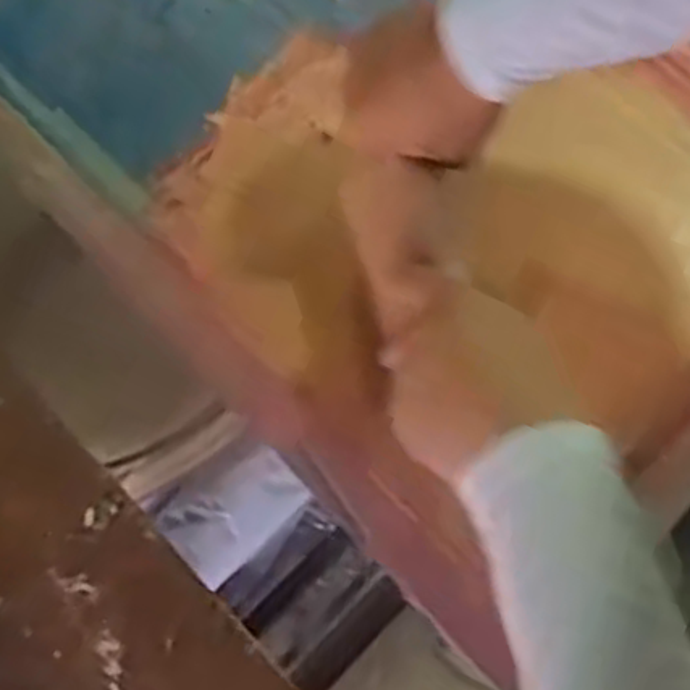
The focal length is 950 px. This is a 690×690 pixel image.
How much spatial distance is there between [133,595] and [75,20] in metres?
0.399

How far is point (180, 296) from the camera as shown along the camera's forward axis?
601 millimetres

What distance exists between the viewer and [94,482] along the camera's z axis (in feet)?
2.036

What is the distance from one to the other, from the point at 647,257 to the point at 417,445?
240mm

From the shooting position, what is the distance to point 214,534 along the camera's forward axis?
4.262 ft

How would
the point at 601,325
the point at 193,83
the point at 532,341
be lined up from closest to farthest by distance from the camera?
the point at 532,341 < the point at 601,325 < the point at 193,83

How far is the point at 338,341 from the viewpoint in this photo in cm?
60.9

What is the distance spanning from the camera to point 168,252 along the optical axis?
0.611m

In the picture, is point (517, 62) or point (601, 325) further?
point (601, 325)

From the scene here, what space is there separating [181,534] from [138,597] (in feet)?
2.290

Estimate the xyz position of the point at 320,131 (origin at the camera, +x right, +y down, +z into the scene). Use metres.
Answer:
(-0.016, -0.146, 0.635)

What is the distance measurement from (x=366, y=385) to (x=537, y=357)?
15.0 cm

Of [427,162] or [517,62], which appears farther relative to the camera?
[427,162]

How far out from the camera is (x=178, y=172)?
65.0cm

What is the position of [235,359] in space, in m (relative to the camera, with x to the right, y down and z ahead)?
(-0.065, 0.006, 0.591)

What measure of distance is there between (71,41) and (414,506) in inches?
16.18

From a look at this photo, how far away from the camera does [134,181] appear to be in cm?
65.4

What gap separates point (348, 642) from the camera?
0.788m

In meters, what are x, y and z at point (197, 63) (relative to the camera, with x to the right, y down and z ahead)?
(-0.104, -0.201, 0.669)

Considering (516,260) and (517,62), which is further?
(516,260)

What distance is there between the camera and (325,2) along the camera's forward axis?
0.659 meters

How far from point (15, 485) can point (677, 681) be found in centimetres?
41.1

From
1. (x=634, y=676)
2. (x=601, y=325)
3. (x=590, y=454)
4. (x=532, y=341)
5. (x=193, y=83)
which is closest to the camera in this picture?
(x=634, y=676)
